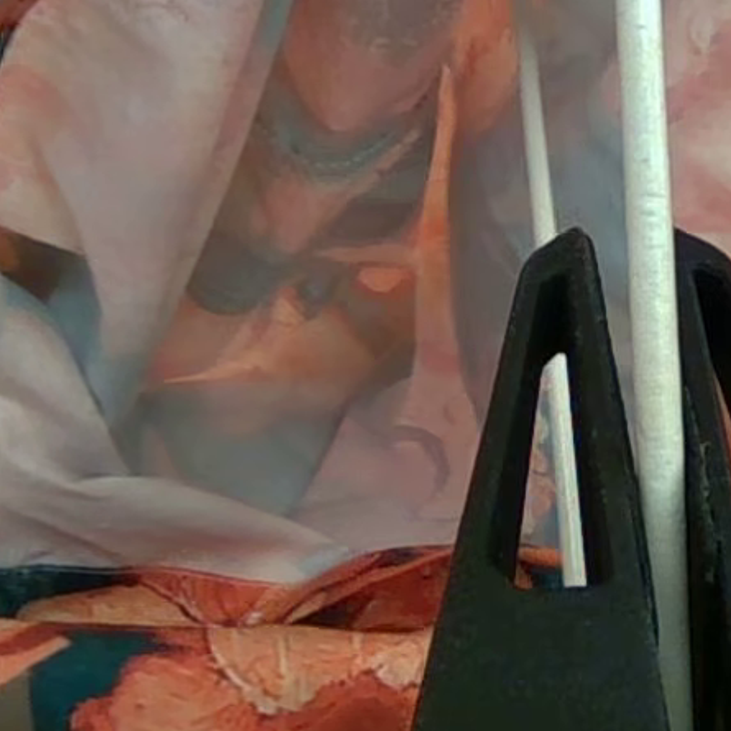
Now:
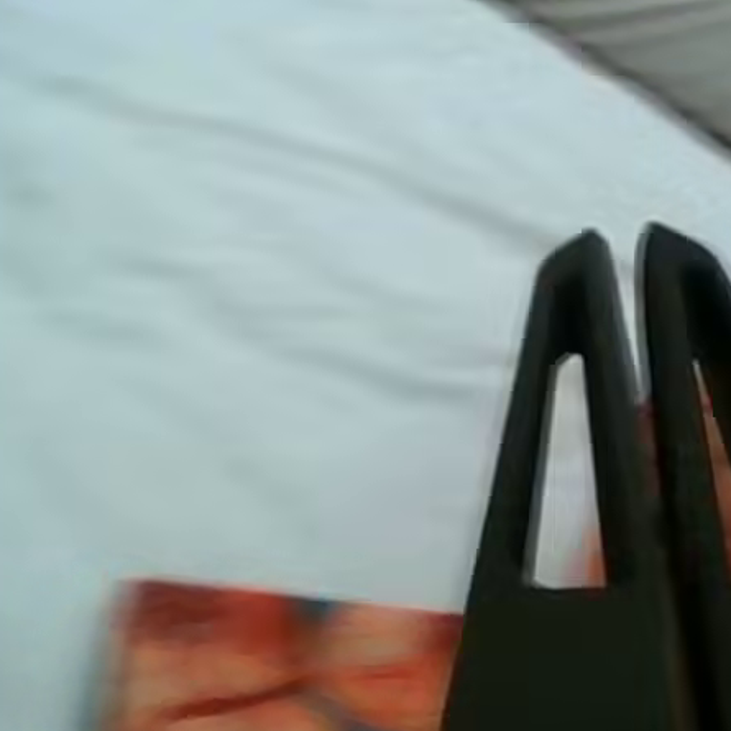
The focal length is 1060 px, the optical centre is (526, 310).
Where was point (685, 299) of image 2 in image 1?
on the gripper
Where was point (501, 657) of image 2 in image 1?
on the gripper
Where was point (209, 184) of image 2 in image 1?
out of view
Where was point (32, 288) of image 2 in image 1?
out of view
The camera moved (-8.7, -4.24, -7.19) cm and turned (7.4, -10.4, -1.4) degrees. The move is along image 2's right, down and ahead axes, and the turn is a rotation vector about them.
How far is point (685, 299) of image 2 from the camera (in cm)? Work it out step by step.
Same point in image 1: it moves with the camera, so can't triangulate
Depth by eye: about 11.2 cm
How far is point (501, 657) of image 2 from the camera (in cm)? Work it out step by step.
Same point in image 1: it moves with the camera, so can't triangulate
Depth by eye: about 7.8 cm
